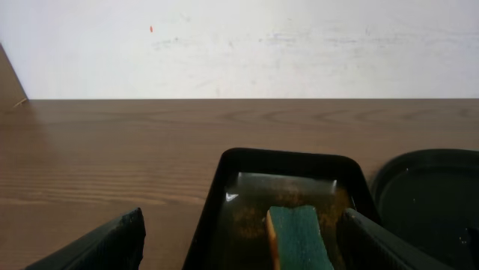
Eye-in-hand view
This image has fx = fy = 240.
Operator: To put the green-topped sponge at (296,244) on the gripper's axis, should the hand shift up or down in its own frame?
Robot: Down.
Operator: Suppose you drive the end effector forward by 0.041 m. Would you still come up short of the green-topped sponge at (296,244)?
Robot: Yes.
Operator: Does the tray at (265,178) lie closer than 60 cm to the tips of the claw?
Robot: Yes.
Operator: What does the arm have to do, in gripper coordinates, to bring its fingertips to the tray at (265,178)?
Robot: 0.034 m right, 0.141 m down and 0.220 m forward.
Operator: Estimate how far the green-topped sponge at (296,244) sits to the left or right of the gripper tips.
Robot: 0.053 m right.
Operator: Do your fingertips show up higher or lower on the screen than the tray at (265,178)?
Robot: Lower.
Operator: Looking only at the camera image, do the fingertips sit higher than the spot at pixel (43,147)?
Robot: No.
